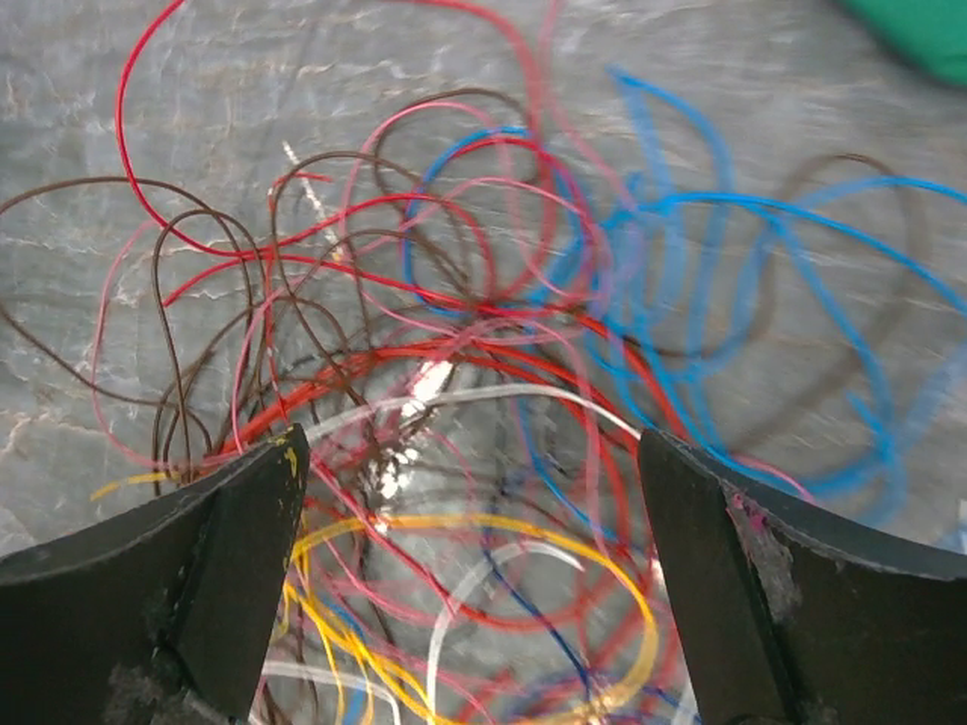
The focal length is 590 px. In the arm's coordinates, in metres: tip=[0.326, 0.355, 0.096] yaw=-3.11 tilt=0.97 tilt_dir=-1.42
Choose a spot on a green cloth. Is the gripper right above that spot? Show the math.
Green cloth: at (925, 30)
Going straight down, the gripper lands at: (511, 437)
Error right in the picture ≈ 0.139 m
Error up in the picture ≈ 0.130 m
Picture right, in the arm's axes = (cos(yaw), sin(yaw)) = (cos(-3.11), sin(-3.11)) = (-1.000, -0.032)
Picture up, in the arm's axes = (-sin(yaw), cos(yaw)) = (0.032, -1.000)
Move = error right × picture right + error up × picture up = 0.139 × (-1.000, -0.032) + 0.130 × (0.032, -1.000) = (-0.135, -0.134) m
Target = tip + move = (0.326, 0.355) + (-0.135, -0.134) = (0.191, 0.221) m
Distance to move = √((-0.135)² + (-0.134)²) = 0.190 m
Lined up (within 0.02 m)? 0.190 ≥ 0.02, so no
